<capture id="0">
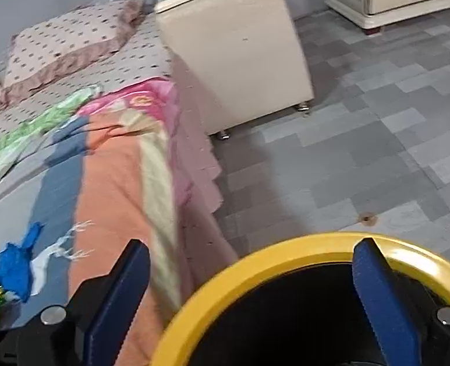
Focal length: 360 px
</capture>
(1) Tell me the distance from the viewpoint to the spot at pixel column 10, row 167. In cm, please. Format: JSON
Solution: {"answer_cm": 83.3}
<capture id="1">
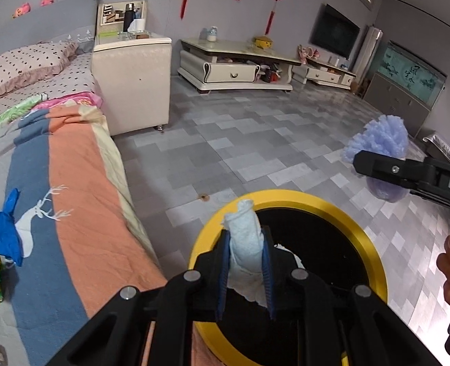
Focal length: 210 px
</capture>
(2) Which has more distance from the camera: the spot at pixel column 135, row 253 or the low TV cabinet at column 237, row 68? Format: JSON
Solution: {"answer": "low TV cabinet at column 237, row 68"}
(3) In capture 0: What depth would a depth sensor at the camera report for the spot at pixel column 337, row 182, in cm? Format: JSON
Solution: {"answer_cm": 108.4}
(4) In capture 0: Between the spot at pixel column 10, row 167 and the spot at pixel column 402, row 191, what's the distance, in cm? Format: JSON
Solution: {"answer_cm": 109.9}
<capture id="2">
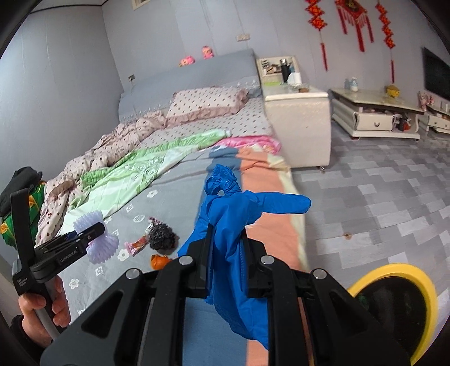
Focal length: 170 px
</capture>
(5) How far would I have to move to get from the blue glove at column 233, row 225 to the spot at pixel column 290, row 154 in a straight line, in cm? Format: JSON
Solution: {"answer_cm": 122.1}
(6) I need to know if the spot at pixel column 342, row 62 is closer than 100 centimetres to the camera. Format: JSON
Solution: {"answer": false}
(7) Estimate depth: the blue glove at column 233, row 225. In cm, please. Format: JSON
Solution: {"answer_cm": 10.3}
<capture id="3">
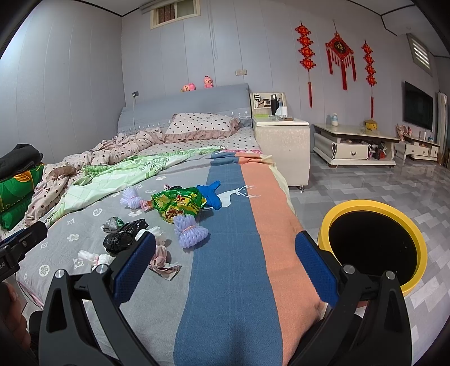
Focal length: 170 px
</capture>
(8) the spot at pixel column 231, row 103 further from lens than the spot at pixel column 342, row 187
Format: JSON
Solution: {"answer": true}
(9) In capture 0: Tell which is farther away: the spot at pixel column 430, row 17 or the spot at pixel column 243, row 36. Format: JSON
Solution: {"answer": "spot at pixel column 430, row 17"}
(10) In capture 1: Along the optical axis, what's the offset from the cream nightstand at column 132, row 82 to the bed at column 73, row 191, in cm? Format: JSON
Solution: {"answer_cm": -70.5}
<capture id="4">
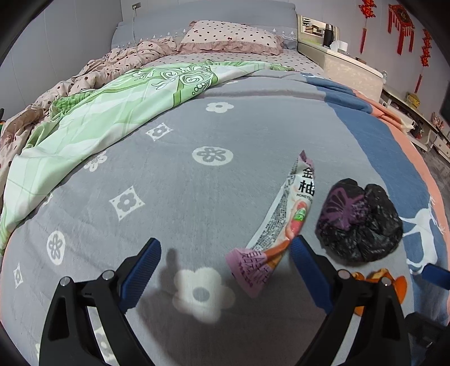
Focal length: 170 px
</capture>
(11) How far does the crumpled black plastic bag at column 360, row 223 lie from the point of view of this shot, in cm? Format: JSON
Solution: {"answer_cm": 9.8}
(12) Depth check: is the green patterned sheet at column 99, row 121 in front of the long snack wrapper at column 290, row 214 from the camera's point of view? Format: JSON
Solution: {"answer": false}
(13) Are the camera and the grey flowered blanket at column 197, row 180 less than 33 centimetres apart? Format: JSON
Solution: {"answer": true}
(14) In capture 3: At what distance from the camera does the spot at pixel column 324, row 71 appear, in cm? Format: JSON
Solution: {"answer_cm": 185.6}
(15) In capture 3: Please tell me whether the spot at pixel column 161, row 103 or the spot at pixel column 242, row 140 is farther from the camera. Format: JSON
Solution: {"answer": "spot at pixel column 161, row 103"}
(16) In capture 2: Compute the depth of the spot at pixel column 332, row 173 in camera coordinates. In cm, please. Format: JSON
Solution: {"answer_cm": 117.5}
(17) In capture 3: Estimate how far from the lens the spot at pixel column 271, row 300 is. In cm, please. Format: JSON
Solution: {"answer_cm": 19.7}
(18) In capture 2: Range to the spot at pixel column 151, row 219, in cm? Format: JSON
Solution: {"answer_cm": 46.2}
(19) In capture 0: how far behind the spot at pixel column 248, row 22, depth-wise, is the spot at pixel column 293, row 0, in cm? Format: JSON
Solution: {"answer_cm": 101.8}
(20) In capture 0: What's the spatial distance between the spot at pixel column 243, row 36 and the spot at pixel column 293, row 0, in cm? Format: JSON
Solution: {"answer_cm": 128.5}
